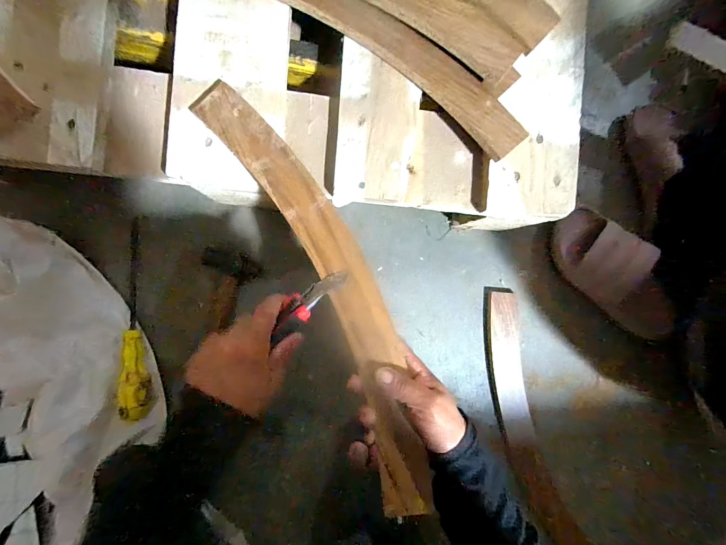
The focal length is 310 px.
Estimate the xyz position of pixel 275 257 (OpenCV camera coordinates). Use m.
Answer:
(-0.130, -0.022, 0.469)

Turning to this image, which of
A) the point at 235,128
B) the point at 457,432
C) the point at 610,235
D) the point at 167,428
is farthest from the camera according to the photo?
the point at 610,235

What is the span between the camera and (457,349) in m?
0.493

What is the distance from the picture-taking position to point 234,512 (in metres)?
0.433

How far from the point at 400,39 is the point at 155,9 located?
27.9 cm

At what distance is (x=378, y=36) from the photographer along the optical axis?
32.6 centimetres

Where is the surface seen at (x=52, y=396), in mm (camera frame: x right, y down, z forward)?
(-389, 156, 394)

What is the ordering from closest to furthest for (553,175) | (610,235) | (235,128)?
(235,128) < (553,175) < (610,235)

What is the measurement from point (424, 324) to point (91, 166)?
44.5 centimetres

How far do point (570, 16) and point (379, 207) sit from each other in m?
0.318

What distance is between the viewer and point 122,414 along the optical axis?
0.396 meters

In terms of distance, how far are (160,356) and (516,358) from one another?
1.693 feet

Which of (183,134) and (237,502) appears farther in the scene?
(237,502)

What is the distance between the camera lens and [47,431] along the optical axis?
39.1 cm

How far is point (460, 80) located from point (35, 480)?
685mm

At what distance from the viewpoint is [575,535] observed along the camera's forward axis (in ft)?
1.625

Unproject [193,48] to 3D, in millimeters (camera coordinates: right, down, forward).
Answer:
(-173, -229, 321)

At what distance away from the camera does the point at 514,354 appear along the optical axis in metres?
0.488

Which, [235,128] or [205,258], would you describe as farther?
[205,258]

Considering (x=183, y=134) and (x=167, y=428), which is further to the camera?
(x=167, y=428)

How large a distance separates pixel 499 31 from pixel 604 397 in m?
0.557

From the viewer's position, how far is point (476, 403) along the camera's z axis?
49.0 cm

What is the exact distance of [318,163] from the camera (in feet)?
1.150
